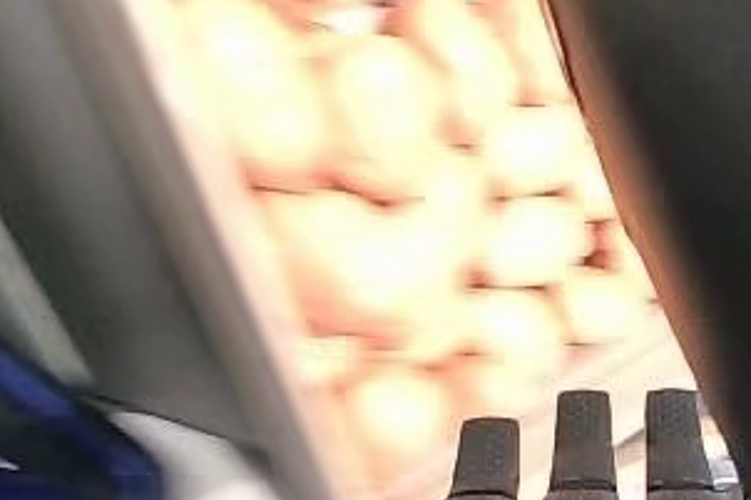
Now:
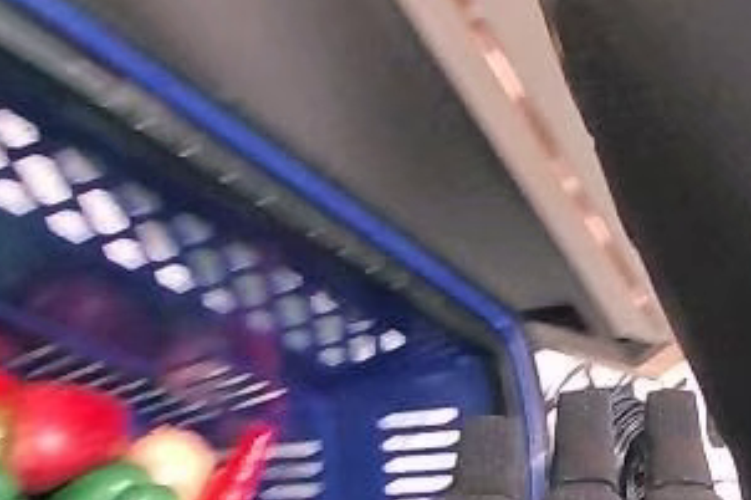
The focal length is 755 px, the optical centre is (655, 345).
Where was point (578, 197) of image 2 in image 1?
[266, 379]
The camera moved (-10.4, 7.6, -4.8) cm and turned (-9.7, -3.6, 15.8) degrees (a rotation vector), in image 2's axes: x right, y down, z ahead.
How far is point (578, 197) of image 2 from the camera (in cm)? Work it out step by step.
Same point in image 1: (266, 379)
Lens distortion: small
With the camera's turn undone = (266, 379) rotated by (9.7, 3.6, -15.8) degrees = (331, 348)
Disparity in x = 331 - 578 = -247 px
Pixels from centre = 331 - 655 = -324 px
Depth = (focal length * move right - pixels from centre * move ahead) / disparity = (755 * (-10.4) - (-324) * (-4.8)) / (-247) = (-7852 - 1555.2) / (-247) = -9407.2 / (-247) = 38.1 cm
